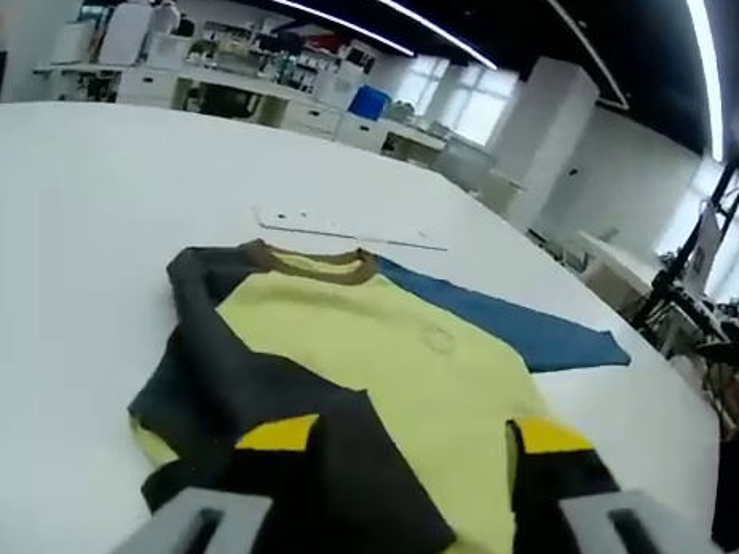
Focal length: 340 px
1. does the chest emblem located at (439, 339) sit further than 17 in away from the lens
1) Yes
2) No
2
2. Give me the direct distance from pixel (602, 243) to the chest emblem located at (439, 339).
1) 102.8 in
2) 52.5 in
1
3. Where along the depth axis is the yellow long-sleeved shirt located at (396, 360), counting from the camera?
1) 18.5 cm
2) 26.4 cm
2
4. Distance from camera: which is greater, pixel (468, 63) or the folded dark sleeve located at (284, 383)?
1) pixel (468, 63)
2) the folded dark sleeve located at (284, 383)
1
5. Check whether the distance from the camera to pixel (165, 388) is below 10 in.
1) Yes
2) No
1
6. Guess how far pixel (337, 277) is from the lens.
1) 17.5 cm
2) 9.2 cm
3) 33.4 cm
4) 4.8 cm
3
